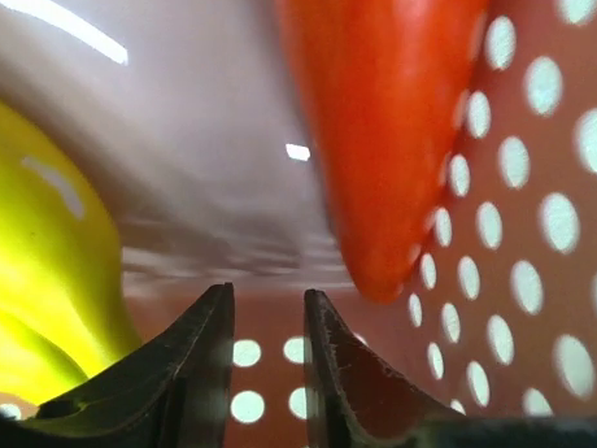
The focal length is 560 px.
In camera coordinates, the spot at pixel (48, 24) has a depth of 106 mm.
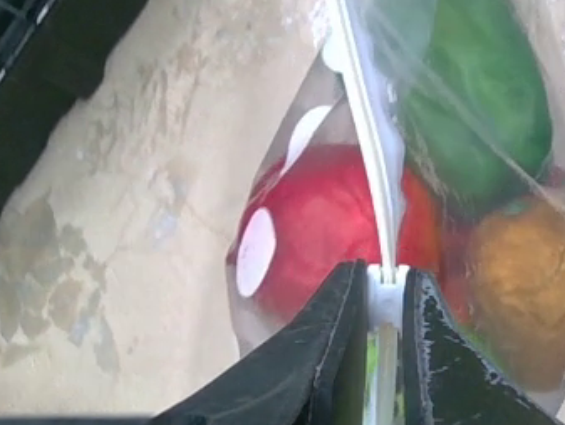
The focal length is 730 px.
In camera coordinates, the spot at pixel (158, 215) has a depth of 452 mm.
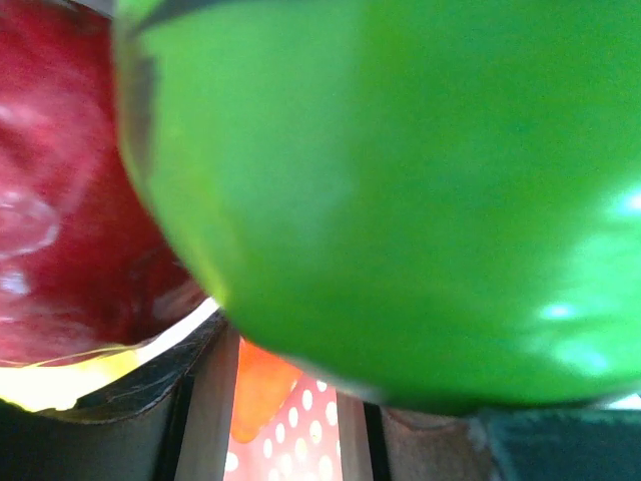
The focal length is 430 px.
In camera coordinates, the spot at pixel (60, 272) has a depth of 86 mm.
